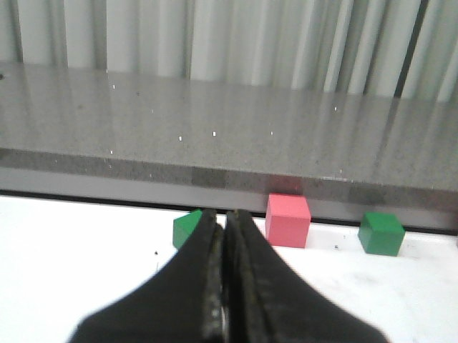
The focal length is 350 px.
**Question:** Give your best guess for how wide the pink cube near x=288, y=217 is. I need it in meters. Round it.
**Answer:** I'd estimate 0.06 meters.

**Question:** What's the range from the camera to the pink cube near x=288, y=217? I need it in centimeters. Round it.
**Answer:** 52 centimeters, roughly.

